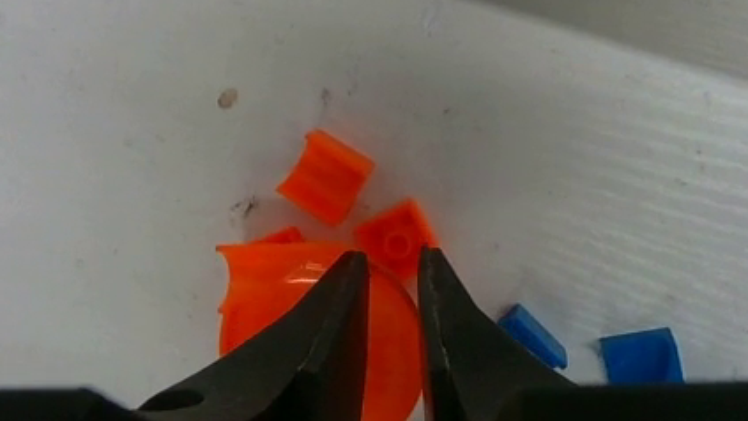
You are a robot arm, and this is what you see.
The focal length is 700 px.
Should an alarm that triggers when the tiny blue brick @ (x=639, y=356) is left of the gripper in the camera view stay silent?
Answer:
yes
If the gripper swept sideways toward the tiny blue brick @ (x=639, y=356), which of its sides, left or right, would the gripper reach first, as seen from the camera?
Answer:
left
